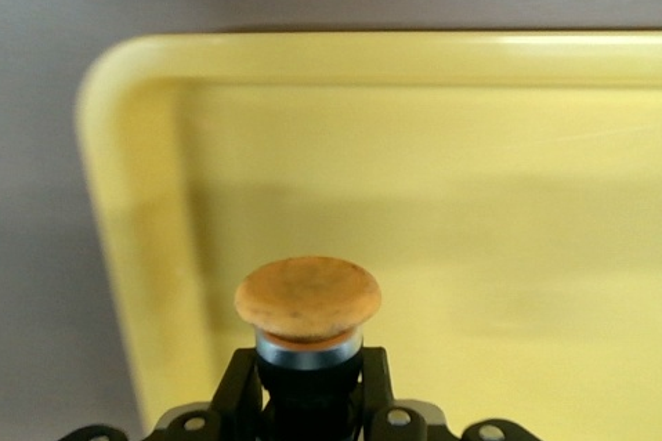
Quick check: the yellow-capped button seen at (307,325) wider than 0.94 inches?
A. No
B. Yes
B

